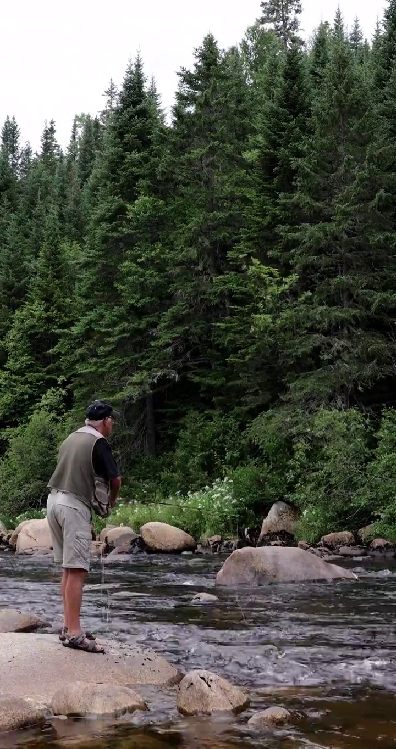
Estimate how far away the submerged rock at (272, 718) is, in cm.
490.2
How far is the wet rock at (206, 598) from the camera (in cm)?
999.2
